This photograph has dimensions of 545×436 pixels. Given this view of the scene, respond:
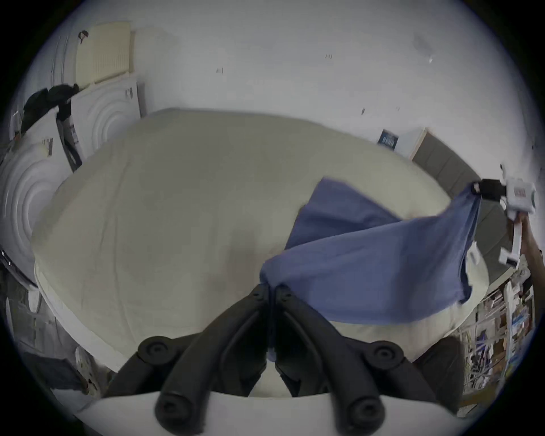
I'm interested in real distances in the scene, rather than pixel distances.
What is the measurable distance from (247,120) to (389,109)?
1.006 m

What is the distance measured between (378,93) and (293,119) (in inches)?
25.35

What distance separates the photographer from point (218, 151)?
44.1 cm

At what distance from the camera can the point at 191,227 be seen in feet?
0.860

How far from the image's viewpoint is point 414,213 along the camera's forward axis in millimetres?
428

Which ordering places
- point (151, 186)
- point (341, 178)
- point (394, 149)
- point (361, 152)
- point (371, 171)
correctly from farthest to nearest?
point (394, 149) > point (361, 152) > point (371, 171) > point (341, 178) > point (151, 186)

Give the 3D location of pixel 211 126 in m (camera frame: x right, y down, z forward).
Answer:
(-0.271, -0.408, 0.602)

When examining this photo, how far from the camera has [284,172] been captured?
0.413 metres

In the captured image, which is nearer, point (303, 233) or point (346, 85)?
point (303, 233)

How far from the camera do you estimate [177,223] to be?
26.2cm

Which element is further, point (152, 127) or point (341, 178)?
point (152, 127)

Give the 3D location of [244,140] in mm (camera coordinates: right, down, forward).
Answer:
(-99, -272, 516)

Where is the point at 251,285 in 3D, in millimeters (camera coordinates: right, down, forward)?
(-32, 97, 219)

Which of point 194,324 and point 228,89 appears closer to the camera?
point 194,324

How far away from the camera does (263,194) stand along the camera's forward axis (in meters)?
0.344

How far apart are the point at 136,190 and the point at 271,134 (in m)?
0.534

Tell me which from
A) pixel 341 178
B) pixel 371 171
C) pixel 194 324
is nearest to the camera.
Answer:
pixel 194 324

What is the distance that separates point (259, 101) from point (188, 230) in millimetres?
967

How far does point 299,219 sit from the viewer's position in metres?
0.306

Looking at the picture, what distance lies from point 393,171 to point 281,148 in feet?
1.886

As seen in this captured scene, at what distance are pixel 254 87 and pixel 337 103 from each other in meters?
0.538

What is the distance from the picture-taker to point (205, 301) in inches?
7.60

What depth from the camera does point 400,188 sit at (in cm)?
52.0
